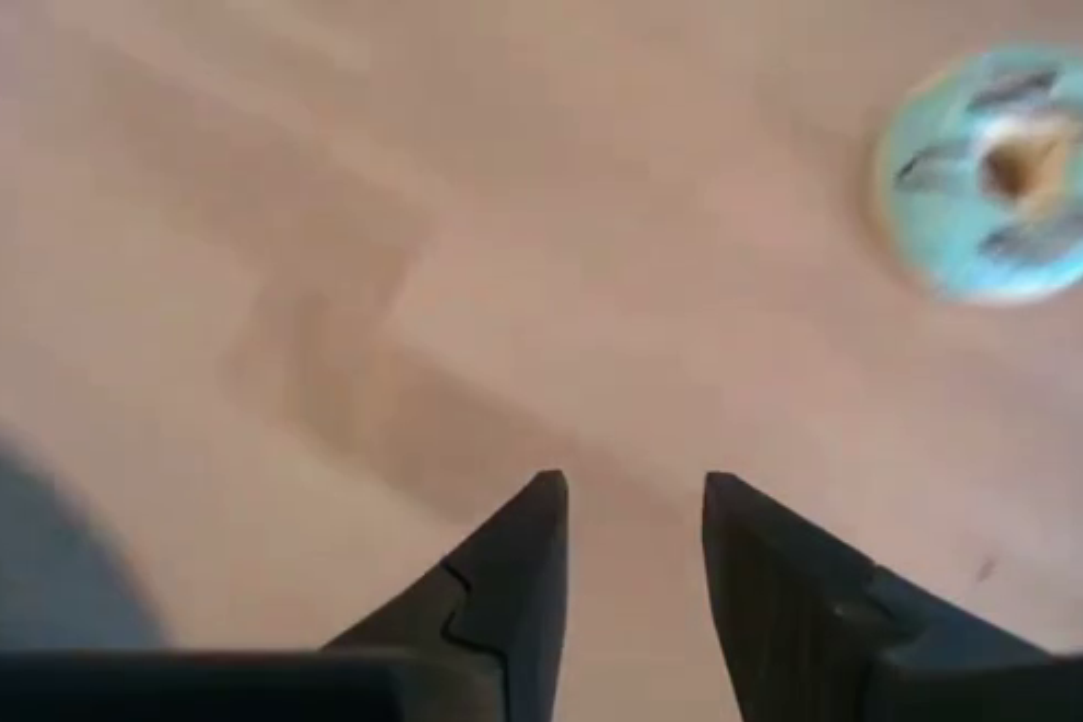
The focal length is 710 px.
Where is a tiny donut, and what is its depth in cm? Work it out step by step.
Position in the image: (1009, 176)
Endpoints: (951, 70), (1077, 280)
Apparent size = √((1077 - 951)² + (280 - 70)²) = 245 px
True size ≈ 7.8 cm
Depth = focal length × true size / apparent size = 710 × 7.8 / 245 = 22.6 cm
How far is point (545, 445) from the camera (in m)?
0.248
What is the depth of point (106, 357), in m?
0.263
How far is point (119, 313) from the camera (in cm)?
26.4
